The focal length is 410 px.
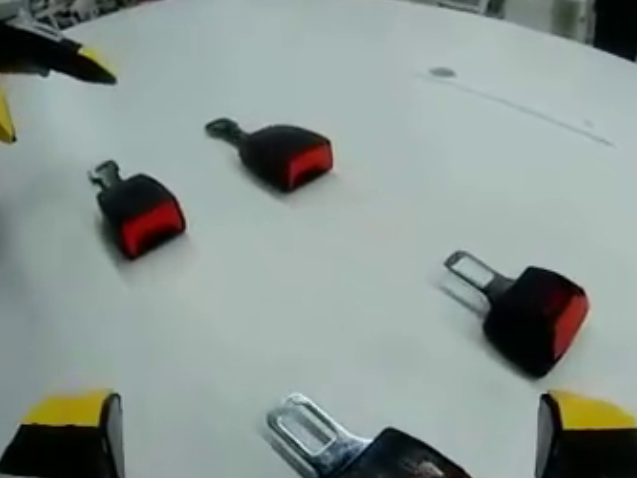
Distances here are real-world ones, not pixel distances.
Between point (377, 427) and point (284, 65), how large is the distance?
20.39 inches

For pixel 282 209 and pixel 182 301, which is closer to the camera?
pixel 182 301

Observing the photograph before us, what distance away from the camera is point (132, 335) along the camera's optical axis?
208mm

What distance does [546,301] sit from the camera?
0.586 feet

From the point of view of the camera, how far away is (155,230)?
0.26 m

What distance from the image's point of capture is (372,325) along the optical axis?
0.21 metres

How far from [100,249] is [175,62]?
0.49 m

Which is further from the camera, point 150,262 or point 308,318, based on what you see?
point 150,262

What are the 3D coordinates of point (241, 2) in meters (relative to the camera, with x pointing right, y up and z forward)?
(-0.249, 0.767, 1.137)

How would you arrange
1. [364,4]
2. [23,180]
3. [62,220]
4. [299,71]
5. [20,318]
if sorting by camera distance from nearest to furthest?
[20,318], [62,220], [23,180], [299,71], [364,4]

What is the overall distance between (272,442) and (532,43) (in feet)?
2.89

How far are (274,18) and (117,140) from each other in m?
0.64

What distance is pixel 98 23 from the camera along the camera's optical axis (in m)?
1.27

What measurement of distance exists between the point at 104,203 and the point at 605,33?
2765 millimetres

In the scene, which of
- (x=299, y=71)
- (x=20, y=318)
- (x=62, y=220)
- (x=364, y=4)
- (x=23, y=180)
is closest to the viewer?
(x=20, y=318)

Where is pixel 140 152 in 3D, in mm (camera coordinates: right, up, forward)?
(-179, 86, 372)

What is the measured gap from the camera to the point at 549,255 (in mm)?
242

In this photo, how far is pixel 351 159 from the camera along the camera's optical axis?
340mm

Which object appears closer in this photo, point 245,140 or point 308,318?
point 308,318

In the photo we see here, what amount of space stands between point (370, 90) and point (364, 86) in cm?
1.3

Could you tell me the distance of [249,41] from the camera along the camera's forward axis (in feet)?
2.26

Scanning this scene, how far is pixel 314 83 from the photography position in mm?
487

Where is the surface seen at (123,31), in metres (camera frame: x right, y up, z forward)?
(-0.581, 0.612, 0.985)
